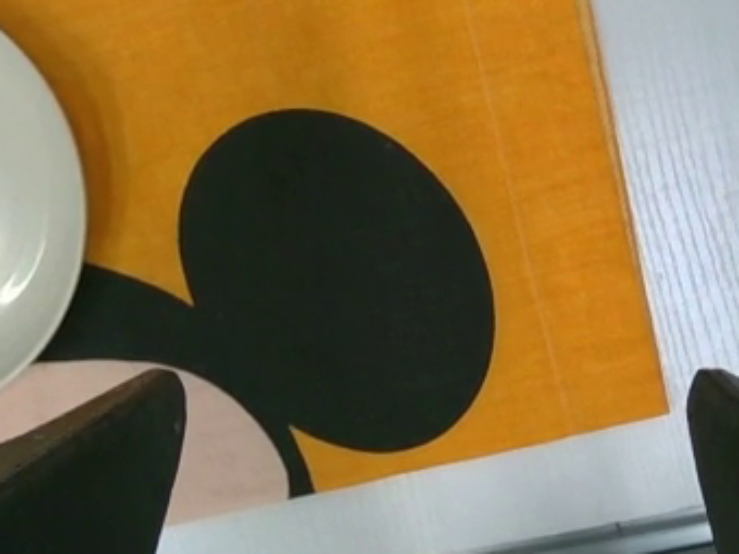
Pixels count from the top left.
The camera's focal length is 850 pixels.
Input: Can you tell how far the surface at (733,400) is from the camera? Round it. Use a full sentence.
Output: Measured from the camera, the surface at (733,400) is 12 cm away.
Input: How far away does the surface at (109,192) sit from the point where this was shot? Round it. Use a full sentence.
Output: In this image, the depth of the surface at (109,192) is roughly 40 cm.
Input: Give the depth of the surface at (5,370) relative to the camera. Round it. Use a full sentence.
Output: The distance between the lens and the surface at (5,370) is 40 cm.
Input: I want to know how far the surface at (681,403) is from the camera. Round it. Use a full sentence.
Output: The surface at (681,403) has a depth from the camera of 38 cm.
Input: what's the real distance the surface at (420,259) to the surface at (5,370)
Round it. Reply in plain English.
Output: Straight-line distance, the surface at (420,259) to the surface at (5,370): 20 cm.
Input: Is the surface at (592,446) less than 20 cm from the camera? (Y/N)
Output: N
